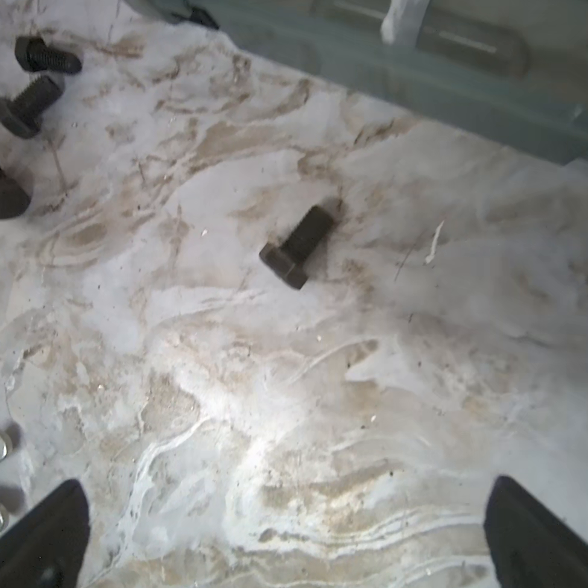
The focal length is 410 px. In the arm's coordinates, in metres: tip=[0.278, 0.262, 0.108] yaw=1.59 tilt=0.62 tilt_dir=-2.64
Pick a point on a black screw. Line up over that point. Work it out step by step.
Black screw: pixel (286, 257)
Going straight down, the gripper lands at: (353, 406)
Gap right in the picture ≈ -0.024 m
Gap up in the picture ≈ 0.060 m
Picture right, in the arm's axes = (cos(yaw), sin(yaw)) = (cos(1.59), sin(1.59)) = (-0.019, 1.000)
Picture up, in the arm's axes = (-sin(yaw), cos(yaw)) = (-1.000, -0.019)
Move = gap right · picture right + gap up · picture up = -0.024 · (-0.019, 1.000) + 0.060 · (-1.000, -0.019) = (-0.060, -0.025) m
Goal = tip + move = (0.278, 0.262) + (-0.060, -0.025) = (0.218, 0.237) m
Distance to move = √((-0.060)² + (-0.025)²) = 0.065 m
Lined up to begin with (within 0.02 m)? 0.065 ≥ 0.02, so no
